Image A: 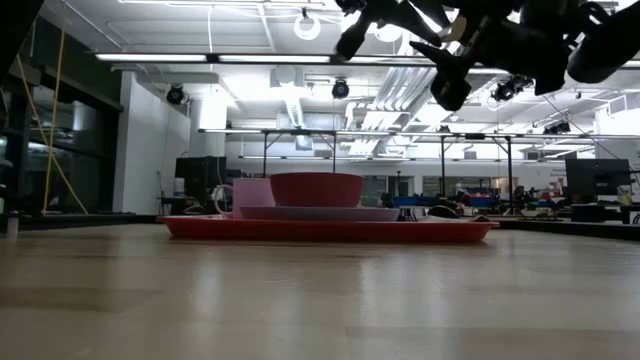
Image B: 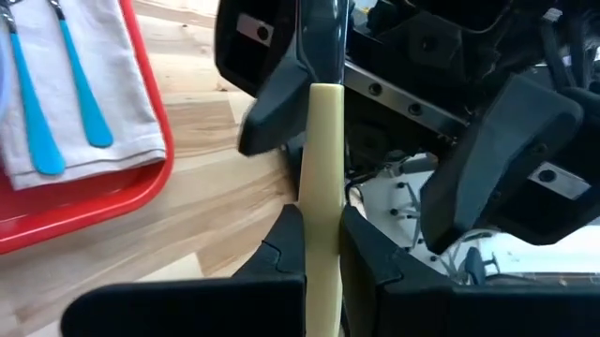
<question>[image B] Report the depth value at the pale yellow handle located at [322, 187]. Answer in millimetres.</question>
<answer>~100 millimeters</answer>
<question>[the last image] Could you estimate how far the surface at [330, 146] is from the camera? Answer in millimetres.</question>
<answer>~100 millimeters</answer>
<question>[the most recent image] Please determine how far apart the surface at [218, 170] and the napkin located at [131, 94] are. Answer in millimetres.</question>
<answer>~127 millimeters</answer>
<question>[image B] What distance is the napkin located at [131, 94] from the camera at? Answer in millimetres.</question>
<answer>~291 millimeters</answer>
